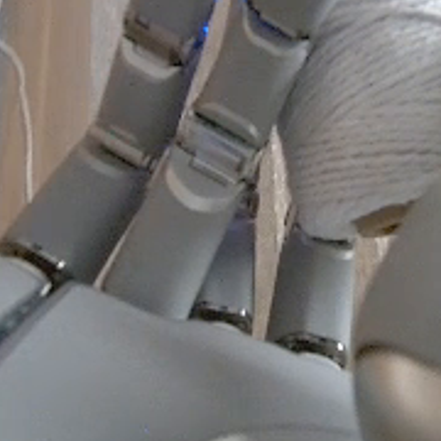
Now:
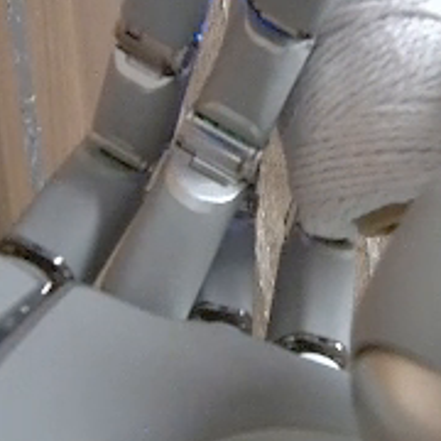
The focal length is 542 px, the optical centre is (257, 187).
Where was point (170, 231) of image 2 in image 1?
moved
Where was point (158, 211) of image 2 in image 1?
moved
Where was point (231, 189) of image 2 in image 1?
moved
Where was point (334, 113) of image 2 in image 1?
moved
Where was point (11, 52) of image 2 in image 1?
out of view
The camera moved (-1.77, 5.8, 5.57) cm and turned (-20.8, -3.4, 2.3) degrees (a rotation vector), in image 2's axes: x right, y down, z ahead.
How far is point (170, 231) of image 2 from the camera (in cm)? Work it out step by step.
Same point in image 1: it moved, so can't triangulate
Estimated depth ≈ 9.9 cm
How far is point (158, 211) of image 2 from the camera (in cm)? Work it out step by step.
Same point in image 1: it moved, so can't triangulate
Estimated depth ≈ 10.0 cm
